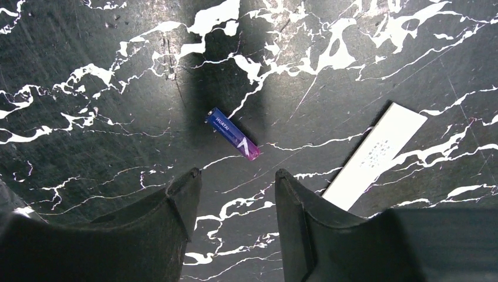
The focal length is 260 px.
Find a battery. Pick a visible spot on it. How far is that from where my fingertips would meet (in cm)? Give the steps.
Where the fingertips would meet: at (236, 173), depth: about 14.9 cm
Battery: at (216, 120), depth: about 15.3 cm
Ahead = object depth - fingertip depth = 15.3 - 14.9 = 0.4 cm
Right of the fingertips: about -1.2 cm
Down from the fingertips: about -3.2 cm
Straight-line distance = sqrt(ahead^2 + right^2 + down^2) = sqrt(0.4^2 + (-1.2)^2 + (-3.2)^2) = 3.4 cm
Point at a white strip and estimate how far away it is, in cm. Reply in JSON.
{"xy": [396, 127], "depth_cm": 17.1}
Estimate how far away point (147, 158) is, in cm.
17.6
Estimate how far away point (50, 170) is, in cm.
17.7
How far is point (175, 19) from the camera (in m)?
0.131
